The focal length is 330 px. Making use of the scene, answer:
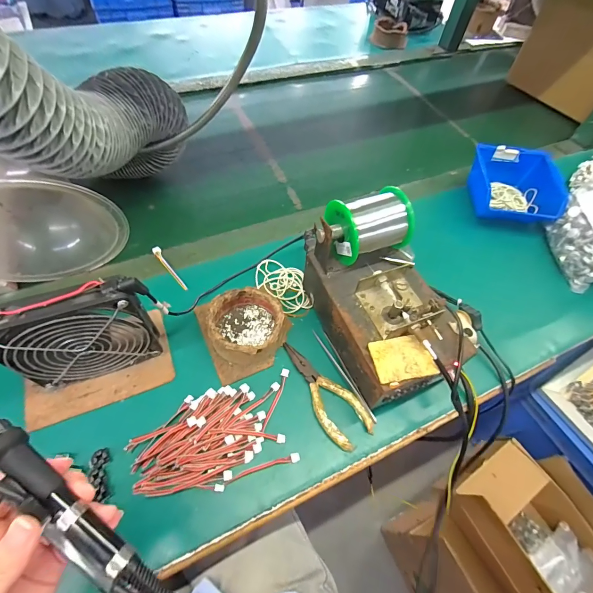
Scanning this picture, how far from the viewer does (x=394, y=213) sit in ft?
1.154

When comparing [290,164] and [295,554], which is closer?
[295,554]

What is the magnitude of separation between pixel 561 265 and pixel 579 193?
0.374 ft

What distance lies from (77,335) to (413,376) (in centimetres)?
30.6

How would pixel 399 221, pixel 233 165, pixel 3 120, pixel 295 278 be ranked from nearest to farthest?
pixel 3 120 → pixel 399 221 → pixel 295 278 → pixel 233 165

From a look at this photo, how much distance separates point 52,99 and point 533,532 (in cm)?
106.9

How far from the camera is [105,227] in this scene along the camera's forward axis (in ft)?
1.344

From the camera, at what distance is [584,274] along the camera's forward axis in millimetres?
465

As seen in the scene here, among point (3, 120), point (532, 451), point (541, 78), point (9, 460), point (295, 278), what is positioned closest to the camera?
point (9, 460)

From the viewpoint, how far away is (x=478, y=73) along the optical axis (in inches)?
42.55

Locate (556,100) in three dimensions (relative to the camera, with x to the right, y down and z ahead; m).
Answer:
(0.582, -0.440, 0.741)

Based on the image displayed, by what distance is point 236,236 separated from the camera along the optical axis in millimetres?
494

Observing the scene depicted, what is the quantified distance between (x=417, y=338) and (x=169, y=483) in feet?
0.885

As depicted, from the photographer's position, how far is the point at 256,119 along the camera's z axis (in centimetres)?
68.6

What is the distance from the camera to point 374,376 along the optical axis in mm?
314

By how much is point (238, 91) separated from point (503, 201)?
0.572 m

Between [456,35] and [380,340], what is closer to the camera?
[380,340]

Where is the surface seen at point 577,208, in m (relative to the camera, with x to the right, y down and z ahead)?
(0.413, -0.129, 0.488)

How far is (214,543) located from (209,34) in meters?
1.101

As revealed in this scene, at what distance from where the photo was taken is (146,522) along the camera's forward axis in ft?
1.004

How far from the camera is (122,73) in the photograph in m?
0.392

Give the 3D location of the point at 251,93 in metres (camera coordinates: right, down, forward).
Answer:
(-0.098, -0.445, 0.726)
